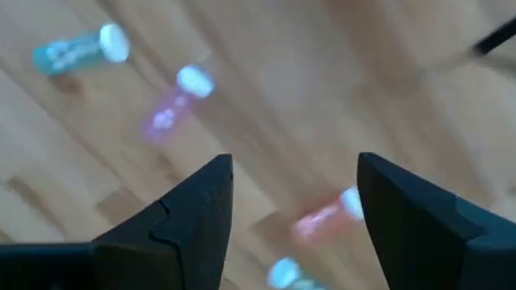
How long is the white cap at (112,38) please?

1.1 inches

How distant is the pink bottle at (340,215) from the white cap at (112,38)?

9.7 inches

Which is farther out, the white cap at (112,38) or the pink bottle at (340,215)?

the pink bottle

